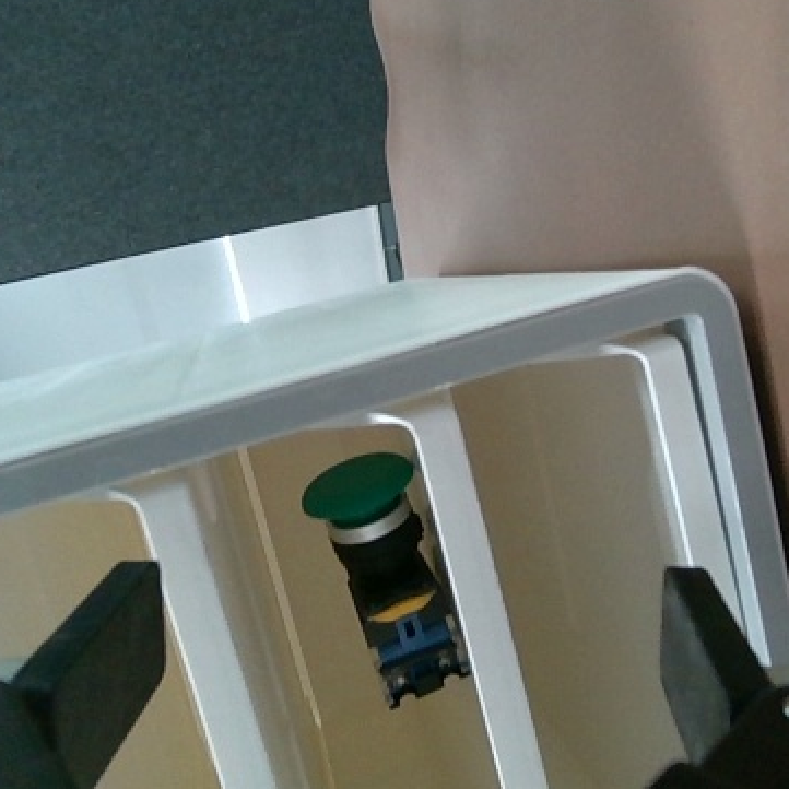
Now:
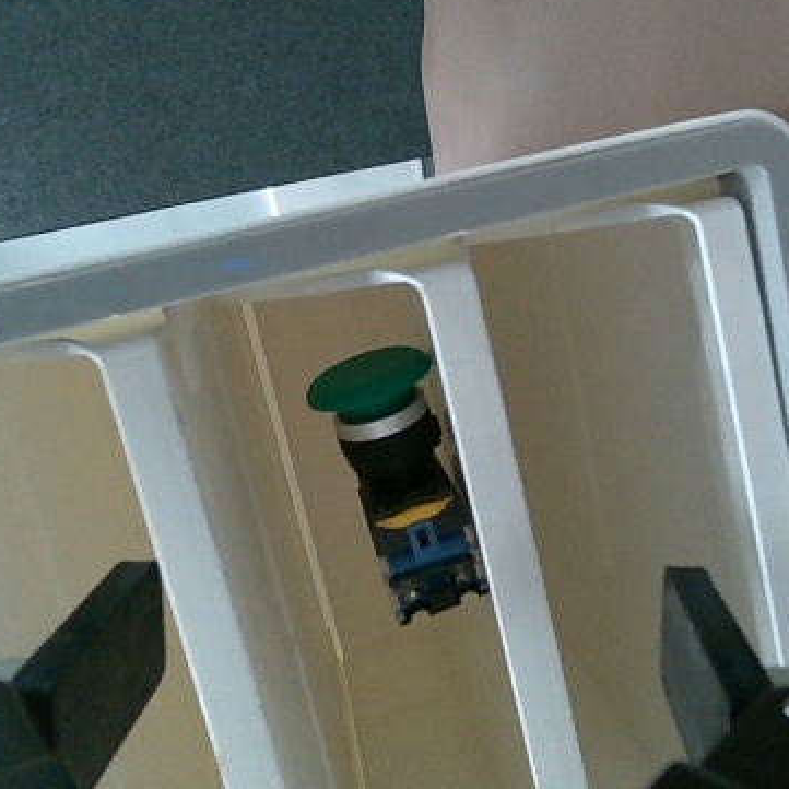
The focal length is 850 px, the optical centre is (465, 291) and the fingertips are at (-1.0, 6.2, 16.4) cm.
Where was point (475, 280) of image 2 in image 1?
[456, 415]
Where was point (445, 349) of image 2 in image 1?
[433, 480]
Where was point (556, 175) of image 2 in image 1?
[526, 331]
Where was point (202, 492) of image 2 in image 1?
[224, 610]
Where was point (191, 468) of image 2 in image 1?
[216, 591]
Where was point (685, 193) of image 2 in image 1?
[634, 335]
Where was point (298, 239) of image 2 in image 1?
[306, 397]
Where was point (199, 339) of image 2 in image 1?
[213, 472]
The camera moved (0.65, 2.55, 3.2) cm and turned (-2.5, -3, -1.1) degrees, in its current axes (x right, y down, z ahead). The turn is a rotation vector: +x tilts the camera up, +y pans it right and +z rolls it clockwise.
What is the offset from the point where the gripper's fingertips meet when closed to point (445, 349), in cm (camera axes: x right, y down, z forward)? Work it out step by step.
Same point in image 1: (433, 480)
Lens distortion: small
Without the rotation = (433, 480) rotated by (2.5, 3, 1.1) degrees = (474, 441)
Shift in y = 441 - 349 = 92 px
Pixels from centre = 441 - 291 = 150 px
Depth = (focal length · move down - pixels from centre · move ahead) / shift = (850 · 2.55 - 150 · 3.2) / 92 = (2167.5 - 480) / 92 = 1687.5 / 92 = 18.3 cm
Right of the camera = (x - centre x) · depth / focal length = (445 - 465) · 18.3 / 850 = -0.4 cm
Down from the camera = (y - centre y) · depth / focal length = (349 - 291) · 18.3 / 850 = 1.2 cm
From the fingertips = (right, down, depth) - fingertips = (-0.4, 1.2, 18.3) - (-1.0, 6.2, 16.4) = (0.6, -5.0, 1.9) cm
Between the fingers? no
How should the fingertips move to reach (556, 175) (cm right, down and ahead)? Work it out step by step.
Same point in image 1: (526, 331)
Lens distortion: small
Without the rotation = (526, 331) rotated by (2.5, 3, 1.1) degrees = (570, 296)
Shift in y = 296 - 175 = 121 px
Pixels from centre = 296 - 291 = 5 px
Depth = (focal length · move down - pixels from centre · move ahead) / shift = (850 · 2.55 - 5 · 3.2) / 121 = (2167.5 - 16) / 121 = 2151.5 / 121 = 17.8 cm
Right of the camera = (x - centre x) · depth / focal length = (556 - 465) · 17.8 / 850 = 1.9 cm
Down from the camera = (y - centre y) · depth / focal length = (175 - 291) · 17.8 / 850 = -2.4 cm
From the fingertips = (right, down, depth) - fingertips = (1.9, -2.4, 17.8) - (-1.0, 6.2, 16.4) = (2.9, -8.6, 1.4) cm
Between the fingers? no
